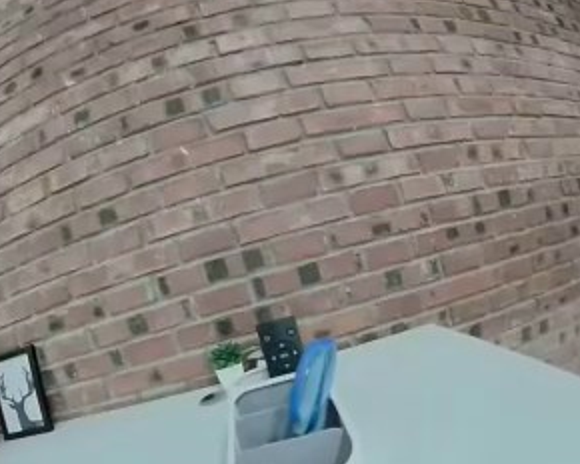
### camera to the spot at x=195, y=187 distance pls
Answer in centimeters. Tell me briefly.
About 60.9 cm from the camera.

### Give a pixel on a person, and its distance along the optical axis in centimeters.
The camera can't see the person from here.

